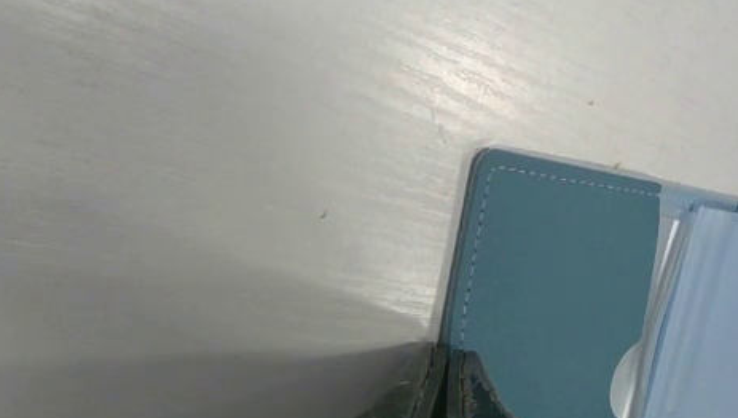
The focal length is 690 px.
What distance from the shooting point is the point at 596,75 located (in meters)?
0.158

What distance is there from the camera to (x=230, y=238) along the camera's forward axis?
121mm

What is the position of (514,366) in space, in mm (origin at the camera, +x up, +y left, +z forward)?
(-37, -34, 157)

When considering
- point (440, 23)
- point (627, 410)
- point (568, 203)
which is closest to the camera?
point (440, 23)

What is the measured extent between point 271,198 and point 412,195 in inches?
1.14

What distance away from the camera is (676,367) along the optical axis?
7.41 inches

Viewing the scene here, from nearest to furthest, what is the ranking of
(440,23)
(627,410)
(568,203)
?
(440,23) → (568,203) → (627,410)

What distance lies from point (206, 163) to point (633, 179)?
0.103 metres

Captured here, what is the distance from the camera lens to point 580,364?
0.168m

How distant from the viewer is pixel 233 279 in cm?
12.3

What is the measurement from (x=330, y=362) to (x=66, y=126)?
61 mm

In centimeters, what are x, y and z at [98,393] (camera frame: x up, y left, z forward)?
(-3.0, 4.3, 11.5)

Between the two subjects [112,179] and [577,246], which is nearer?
[112,179]

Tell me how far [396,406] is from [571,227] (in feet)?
0.240

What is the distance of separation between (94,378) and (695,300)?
0.506 ft

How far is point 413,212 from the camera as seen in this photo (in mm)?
139

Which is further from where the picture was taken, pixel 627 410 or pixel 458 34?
pixel 627 410

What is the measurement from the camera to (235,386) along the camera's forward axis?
4.97 inches

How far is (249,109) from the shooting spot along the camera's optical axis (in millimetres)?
119

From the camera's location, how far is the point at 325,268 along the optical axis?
13.1 centimetres

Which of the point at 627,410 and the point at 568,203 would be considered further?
the point at 627,410

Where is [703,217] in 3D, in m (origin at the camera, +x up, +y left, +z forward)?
(-0.002, -0.093, 0.181)

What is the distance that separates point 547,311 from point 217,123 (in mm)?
87
